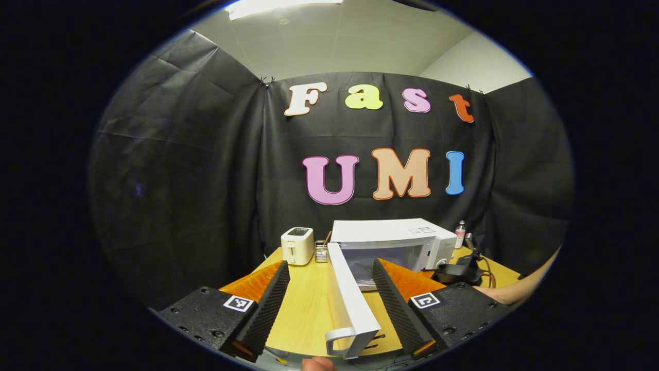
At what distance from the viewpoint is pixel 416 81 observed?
80.3 cm

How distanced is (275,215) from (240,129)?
0.584 metres

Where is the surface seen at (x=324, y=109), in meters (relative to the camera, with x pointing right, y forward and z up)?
(-0.030, 0.872, 0.540)

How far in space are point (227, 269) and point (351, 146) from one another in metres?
0.957

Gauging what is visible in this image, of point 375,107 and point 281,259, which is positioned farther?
point 375,107

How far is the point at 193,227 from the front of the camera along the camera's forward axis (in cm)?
45.8

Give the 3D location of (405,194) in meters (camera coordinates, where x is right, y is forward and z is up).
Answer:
(0.408, 0.813, -0.026)

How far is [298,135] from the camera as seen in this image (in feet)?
2.925

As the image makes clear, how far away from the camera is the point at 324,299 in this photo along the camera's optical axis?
41.7 cm

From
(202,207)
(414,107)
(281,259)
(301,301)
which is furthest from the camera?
(414,107)

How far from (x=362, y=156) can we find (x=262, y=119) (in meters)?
0.677

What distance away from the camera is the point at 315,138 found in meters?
0.876

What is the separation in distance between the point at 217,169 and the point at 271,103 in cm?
63.8

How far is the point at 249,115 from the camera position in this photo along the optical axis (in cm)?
80.4

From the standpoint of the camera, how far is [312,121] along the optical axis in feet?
2.889

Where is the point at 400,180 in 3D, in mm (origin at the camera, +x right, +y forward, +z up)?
(372, 810, 57)

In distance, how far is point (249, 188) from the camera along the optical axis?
2.800ft

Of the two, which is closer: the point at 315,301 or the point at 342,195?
the point at 315,301

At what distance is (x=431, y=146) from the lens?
0.794 m

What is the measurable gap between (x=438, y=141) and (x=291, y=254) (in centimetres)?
104.7

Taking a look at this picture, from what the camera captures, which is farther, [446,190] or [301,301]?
[446,190]

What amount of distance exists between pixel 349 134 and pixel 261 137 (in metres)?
0.530

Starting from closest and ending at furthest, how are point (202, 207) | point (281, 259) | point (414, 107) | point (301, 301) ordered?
point (301, 301)
point (202, 207)
point (281, 259)
point (414, 107)
